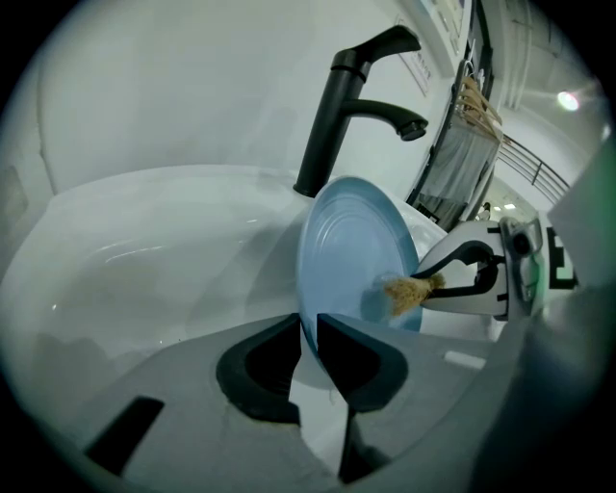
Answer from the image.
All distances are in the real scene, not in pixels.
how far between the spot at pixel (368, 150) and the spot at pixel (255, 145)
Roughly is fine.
0.26 m

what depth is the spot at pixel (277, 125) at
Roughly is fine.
0.19 m

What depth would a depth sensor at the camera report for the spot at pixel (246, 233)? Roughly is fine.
0.12 m

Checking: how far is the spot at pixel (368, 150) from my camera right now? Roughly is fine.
0.30 m

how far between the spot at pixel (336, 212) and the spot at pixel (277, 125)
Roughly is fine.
0.17 m

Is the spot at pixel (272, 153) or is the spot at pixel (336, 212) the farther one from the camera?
The spot at pixel (272, 153)

